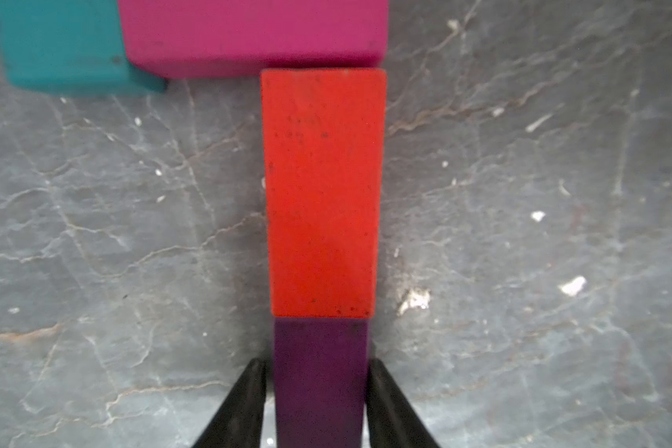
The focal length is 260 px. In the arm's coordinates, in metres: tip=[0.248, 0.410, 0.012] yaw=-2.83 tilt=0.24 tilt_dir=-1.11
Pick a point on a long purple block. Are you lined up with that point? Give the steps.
Long purple block: pixel (321, 383)
Spot straight below the gripper: (323, 370)
Gap right in the image ≈ 0.000 m
Gap up in the image ≈ 0.009 m (as if seen from straight overhead; perspective puts the point's pixel below the landing spot)
Image right, in the arm's axes = (cos(yaw), sin(yaw)) = (cos(-2.83), sin(-2.83)) = (-0.952, -0.307)
Image up, in the arm's axes = (-sin(yaw), cos(yaw)) = (0.307, -0.952)
Move = gap right * image right + gap up * image up = 0.000 * (-0.952, -0.307) + 0.009 * (0.307, -0.952) = (0.003, -0.009) m
New position = tip + move = (0.248, 0.410) + (0.003, -0.009) = (0.251, 0.401) m
Distance to move = sqrt(0.003^2 + (-0.009)^2) = 0.009 m
Lined up (within 0.02 m)? 0.009 < 0.02, so yes
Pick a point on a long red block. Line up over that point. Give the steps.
Long red block: pixel (321, 192)
Spot straight below the gripper: (323, 370)
Gap right in the image ≈ 0.000 m
Gap up in the image ≈ 0.062 m
Image right, in the arm's axes = (cos(yaw), sin(yaw)) = (cos(-2.83), sin(-2.83)) = (-0.952, -0.307)
Image up, in the arm's axes = (-sin(yaw), cos(yaw)) = (0.307, -0.952)
Move = gap right * image right + gap up * image up = 0.000 * (-0.952, -0.307) + 0.062 * (0.307, -0.952) = (0.019, -0.059) m
New position = tip + move = (0.248, 0.410) + (0.019, -0.059) = (0.267, 0.351) m
Distance to move = sqrt(0.019^2 + (-0.059)^2) = 0.062 m
Already lined up (within 0.02 m)? 0.062 >= 0.02, so no
